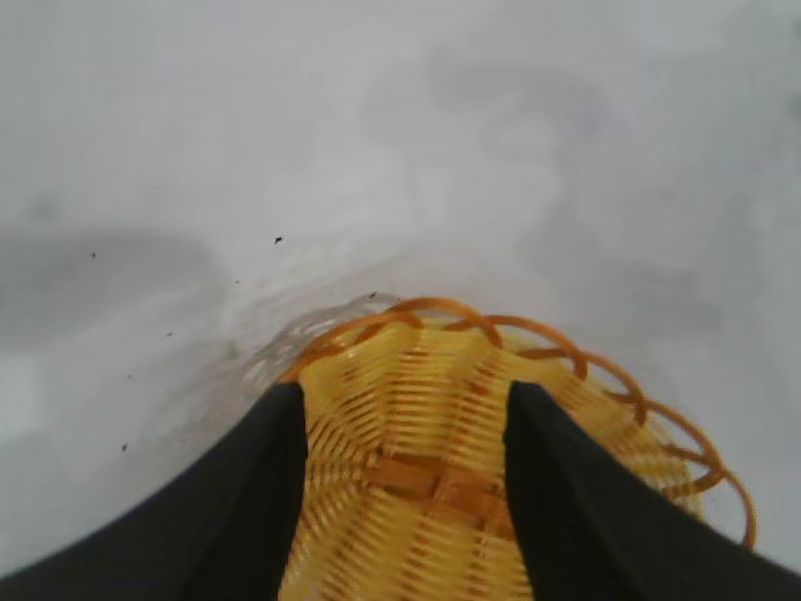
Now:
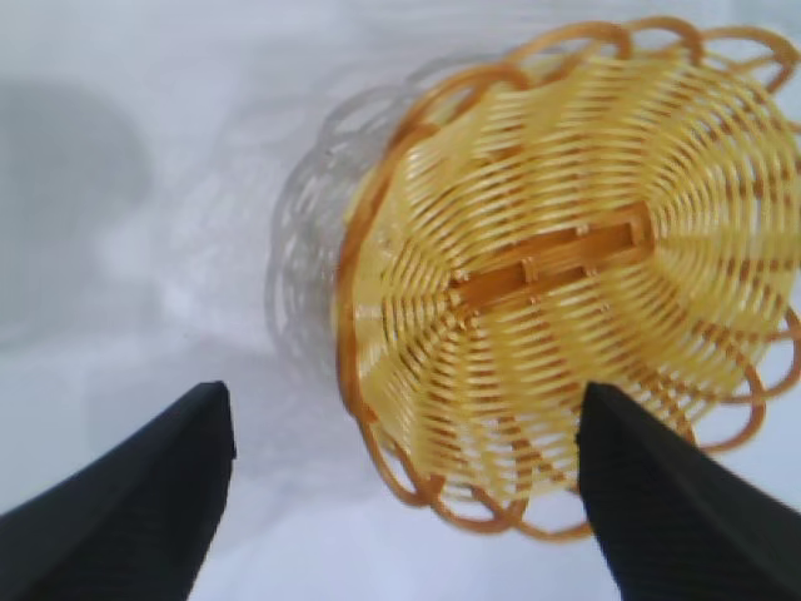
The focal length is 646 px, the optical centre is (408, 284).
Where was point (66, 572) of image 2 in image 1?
on the gripper
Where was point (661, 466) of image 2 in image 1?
on the gripper
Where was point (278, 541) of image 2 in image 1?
out of view
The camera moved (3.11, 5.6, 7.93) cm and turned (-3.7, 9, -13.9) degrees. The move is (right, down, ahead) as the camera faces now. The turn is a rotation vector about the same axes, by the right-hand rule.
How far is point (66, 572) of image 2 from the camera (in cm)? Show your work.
Match in image 1: it moves with the camera, so can't triangulate
Estimated depth ≈ 6.4 cm
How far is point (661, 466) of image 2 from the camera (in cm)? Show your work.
Match in image 1: it moves with the camera, so can't triangulate
Estimated depth ≈ 9.3 cm
